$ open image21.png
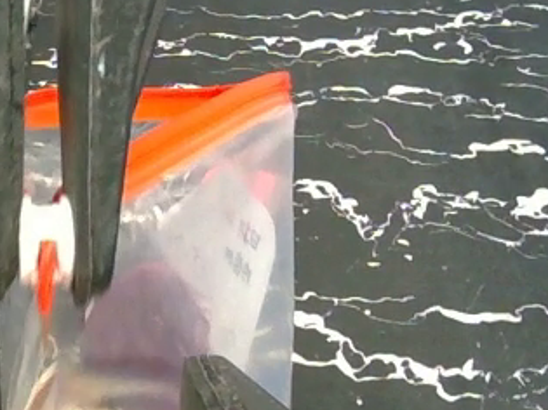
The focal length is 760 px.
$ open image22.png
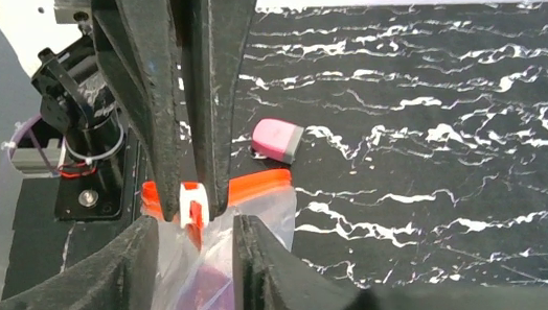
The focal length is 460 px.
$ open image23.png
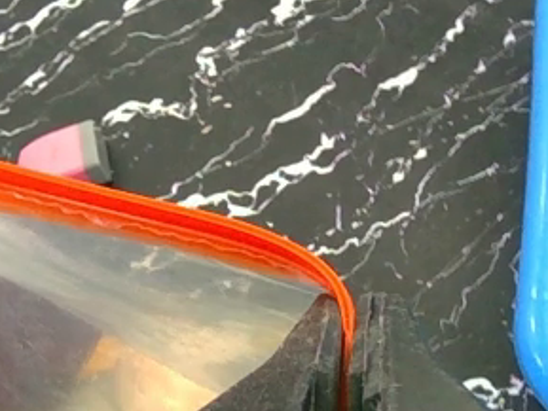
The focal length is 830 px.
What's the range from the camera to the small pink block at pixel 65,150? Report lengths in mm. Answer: 547 millimetres
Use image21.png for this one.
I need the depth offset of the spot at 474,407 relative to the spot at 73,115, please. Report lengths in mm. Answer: 322 millimetres
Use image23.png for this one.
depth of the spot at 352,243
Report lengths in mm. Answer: 472 millimetres
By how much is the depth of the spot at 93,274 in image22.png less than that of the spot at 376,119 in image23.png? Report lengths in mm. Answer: 439 millimetres
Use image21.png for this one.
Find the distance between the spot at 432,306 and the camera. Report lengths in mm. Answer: 487 millimetres
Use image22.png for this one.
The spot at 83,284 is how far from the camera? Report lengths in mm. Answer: 81 millimetres
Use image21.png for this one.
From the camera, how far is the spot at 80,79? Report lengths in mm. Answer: 121 millimetres
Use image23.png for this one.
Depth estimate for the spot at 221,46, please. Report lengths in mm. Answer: 610 millimetres
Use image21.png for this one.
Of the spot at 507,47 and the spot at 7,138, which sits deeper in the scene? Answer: the spot at 507,47
